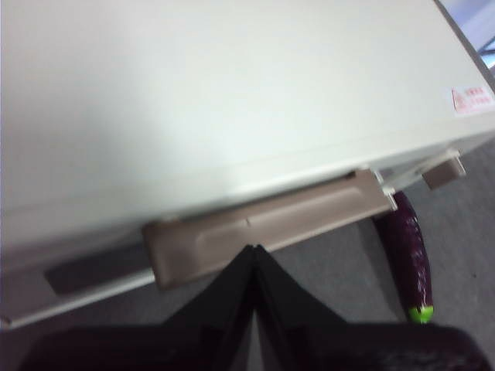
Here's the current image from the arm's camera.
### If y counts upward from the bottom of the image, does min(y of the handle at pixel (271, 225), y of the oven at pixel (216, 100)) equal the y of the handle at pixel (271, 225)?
yes

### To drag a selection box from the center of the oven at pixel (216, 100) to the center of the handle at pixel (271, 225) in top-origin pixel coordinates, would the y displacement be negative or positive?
positive

